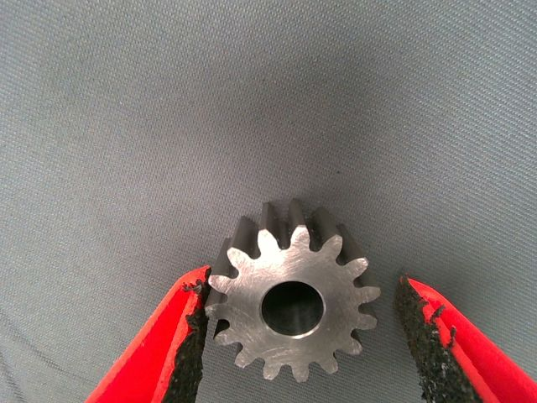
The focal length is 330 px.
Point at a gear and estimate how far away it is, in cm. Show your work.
Location: (289, 291)
Edge pixels: (222, 344), (355, 243)
Span in the image = sqrt((355 - 222)**2 + (344 - 243)**2) = 167 px
Real span ~ 4.1 cm
Distance = focal length * real span / span in the image = 330 * 4.1 / 167 = 8.1 cm
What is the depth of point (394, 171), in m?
0.093
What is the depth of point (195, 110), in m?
0.089
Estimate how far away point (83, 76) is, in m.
0.086
